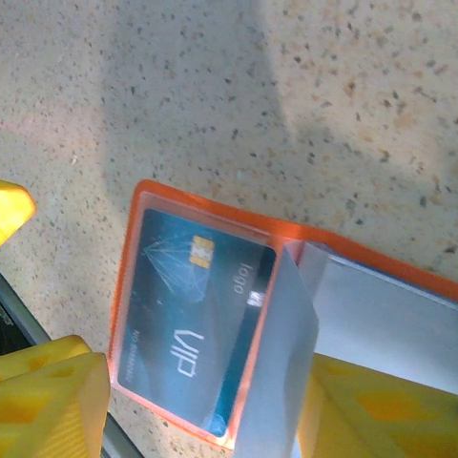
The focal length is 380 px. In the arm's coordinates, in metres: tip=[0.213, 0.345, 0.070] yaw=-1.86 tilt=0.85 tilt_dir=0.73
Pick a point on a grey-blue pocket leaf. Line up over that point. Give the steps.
Grey-blue pocket leaf: pixel (281, 334)
Going straight down, the gripper lands at: (265, 341)
Error right in the image: about 0.009 m
Error up in the image: about 0.006 m
Image right, in the arm's axes = (cos(yaw), sin(yaw)) = (cos(-1.86), sin(-1.86)) = (-0.285, -0.958)
Image up, in the arm's axes = (-sin(yaw), cos(yaw)) = (0.958, -0.285)
Move = error right * image right + error up * image up = 0.009 * (-0.285, -0.958) + 0.006 * (0.958, -0.285) = (0.003, -0.010) m
Goal = tip + move = (0.213, 0.345) + (0.003, -0.010) = (0.216, 0.335) m
Distance to move = sqrt(0.003^2 + (-0.010)^2) = 0.010 m
Lined up before the move (within 0.02 m)? 0.010 < 0.02, so yes
